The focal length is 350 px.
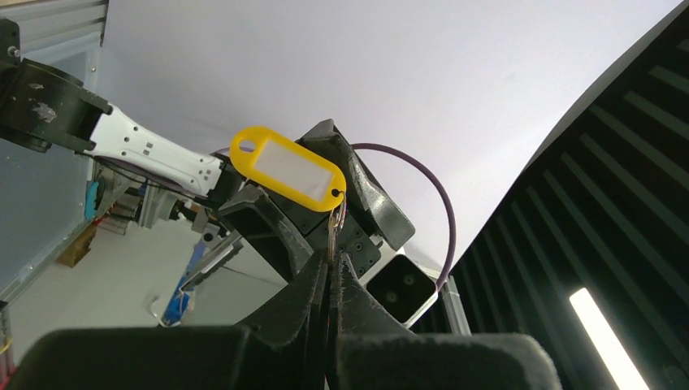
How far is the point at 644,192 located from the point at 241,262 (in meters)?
3.005

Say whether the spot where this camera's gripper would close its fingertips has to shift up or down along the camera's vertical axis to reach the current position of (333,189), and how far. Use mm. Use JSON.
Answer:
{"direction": "up", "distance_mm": 28}

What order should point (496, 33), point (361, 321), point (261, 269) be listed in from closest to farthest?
point (361, 321), point (496, 33), point (261, 269)

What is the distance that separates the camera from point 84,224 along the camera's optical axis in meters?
0.888

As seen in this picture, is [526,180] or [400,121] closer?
[400,121]

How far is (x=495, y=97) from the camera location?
710 millimetres

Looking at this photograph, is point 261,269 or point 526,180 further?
point 261,269

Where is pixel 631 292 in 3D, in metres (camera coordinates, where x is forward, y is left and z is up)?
(1.695, -1.385, -0.462)

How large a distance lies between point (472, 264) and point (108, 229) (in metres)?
2.852

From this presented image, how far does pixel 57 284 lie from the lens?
88.51 inches

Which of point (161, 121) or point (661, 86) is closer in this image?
point (161, 121)

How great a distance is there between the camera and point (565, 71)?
2.246ft

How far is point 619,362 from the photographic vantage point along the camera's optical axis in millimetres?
1476

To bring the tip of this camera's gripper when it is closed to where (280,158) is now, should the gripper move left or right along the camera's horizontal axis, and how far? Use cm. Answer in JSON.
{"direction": "left", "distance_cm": 2.0}

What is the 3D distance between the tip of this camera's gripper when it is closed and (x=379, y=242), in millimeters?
119

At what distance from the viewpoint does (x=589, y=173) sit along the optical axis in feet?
7.027

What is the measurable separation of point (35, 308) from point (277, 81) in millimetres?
2453

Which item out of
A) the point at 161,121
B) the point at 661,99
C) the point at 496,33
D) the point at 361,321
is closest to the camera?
the point at 361,321

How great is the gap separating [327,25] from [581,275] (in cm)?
204.0

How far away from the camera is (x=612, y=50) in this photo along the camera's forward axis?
665 mm

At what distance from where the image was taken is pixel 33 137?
0.364 meters

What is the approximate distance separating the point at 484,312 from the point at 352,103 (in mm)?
2336

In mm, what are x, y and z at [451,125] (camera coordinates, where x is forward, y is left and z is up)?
(739, -215, 154)

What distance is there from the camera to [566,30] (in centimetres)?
63.9

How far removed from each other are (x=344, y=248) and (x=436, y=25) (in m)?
0.540

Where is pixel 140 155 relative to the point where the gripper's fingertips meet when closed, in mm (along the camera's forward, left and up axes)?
(299, 263, 79)

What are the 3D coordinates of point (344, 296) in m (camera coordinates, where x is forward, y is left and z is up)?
(0.091, 0.002, -0.026)
